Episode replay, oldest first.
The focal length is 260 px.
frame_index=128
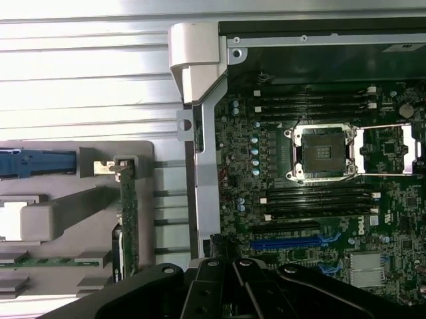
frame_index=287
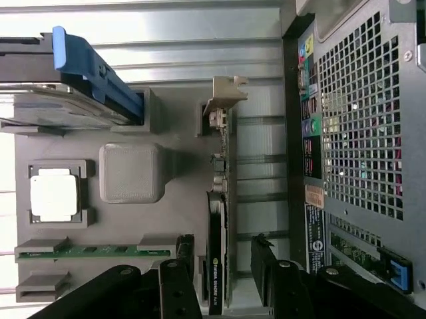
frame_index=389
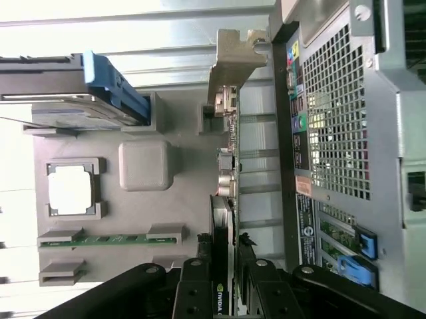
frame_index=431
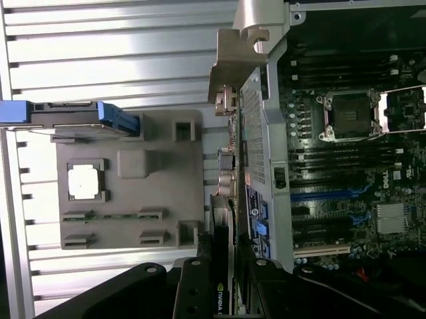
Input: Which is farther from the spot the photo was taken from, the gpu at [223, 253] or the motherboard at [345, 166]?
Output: motherboard
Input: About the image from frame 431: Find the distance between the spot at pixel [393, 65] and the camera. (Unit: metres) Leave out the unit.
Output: 0.377
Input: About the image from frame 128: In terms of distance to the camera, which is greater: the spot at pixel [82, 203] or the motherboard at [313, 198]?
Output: motherboard at [313, 198]
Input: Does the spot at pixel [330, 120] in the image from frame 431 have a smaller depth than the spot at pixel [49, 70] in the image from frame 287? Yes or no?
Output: no
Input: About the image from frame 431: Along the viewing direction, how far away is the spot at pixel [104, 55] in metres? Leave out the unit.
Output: 0.397
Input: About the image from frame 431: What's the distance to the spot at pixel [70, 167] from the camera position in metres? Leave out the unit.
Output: 0.380
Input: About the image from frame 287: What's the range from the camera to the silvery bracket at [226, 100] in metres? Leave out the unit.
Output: 0.148
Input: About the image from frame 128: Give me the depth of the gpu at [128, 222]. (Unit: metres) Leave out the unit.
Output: 0.289
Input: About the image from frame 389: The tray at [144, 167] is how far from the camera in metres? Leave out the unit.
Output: 0.146
